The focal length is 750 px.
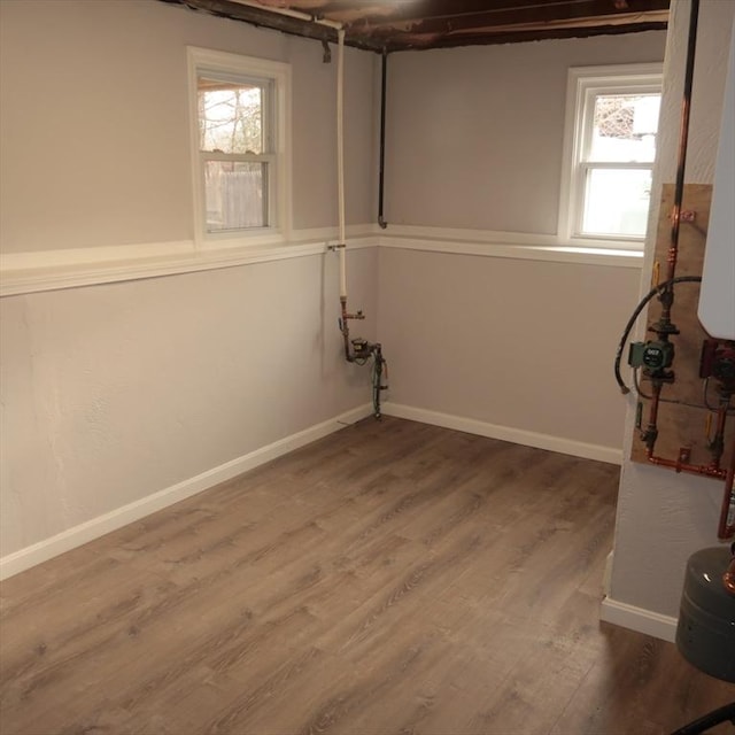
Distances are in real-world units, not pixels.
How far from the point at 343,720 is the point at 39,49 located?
2676 millimetres

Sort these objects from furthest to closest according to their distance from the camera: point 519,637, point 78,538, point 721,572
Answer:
point 78,538, point 519,637, point 721,572

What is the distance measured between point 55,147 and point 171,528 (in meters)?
1.74

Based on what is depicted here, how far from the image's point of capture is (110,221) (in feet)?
10.9

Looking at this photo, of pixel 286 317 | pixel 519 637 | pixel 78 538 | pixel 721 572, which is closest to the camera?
pixel 721 572

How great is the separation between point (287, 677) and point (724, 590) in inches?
54.1

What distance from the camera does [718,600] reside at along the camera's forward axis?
2.05m

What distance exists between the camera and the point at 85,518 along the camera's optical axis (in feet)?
11.0

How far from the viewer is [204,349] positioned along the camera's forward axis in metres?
3.79

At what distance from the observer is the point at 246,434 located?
4.15 m

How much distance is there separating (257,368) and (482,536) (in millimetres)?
1534

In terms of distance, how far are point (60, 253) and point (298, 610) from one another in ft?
5.74

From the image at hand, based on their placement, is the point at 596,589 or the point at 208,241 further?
the point at 208,241

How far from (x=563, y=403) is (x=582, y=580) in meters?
1.53

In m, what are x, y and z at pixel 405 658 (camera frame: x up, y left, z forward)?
(-1.00, -0.13, 2.60)

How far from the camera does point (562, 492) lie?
13.1 ft

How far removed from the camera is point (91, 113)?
10.3ft

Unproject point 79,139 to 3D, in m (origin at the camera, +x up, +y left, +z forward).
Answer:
(0.95, 1.19, 3.12)

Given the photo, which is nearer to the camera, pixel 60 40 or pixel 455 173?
pixel 60 40

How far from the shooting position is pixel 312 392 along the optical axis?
15.2ft

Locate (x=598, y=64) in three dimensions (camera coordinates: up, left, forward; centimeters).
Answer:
(165, -126, 410)

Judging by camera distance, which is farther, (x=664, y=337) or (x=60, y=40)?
(x=60, y=40)

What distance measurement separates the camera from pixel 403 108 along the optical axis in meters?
4.77
